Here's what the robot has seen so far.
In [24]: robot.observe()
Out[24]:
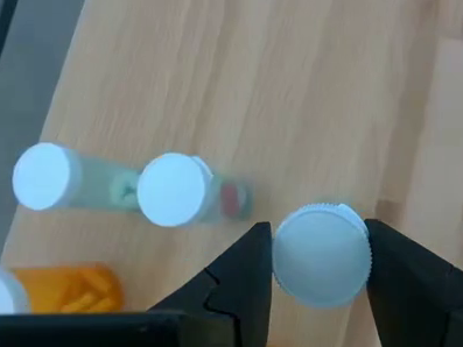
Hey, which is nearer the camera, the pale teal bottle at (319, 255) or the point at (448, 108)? the pale teal bottle at (319, 255)
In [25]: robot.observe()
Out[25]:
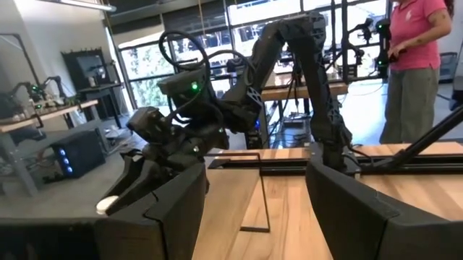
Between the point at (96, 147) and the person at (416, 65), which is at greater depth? the point at (96, 147)
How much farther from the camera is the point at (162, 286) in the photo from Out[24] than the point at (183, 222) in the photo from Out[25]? 120mm
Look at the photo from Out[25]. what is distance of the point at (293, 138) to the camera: 2641mm
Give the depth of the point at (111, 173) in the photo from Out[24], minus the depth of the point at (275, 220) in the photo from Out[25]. -339mm
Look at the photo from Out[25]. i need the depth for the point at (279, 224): 502mm
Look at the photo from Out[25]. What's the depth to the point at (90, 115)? 3528mm
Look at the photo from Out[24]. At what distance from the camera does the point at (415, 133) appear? 301mm
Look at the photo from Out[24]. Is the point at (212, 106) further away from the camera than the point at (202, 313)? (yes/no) yes
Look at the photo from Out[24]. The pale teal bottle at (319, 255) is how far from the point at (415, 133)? 252mm
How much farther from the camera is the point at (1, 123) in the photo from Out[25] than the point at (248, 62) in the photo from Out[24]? 2297mm
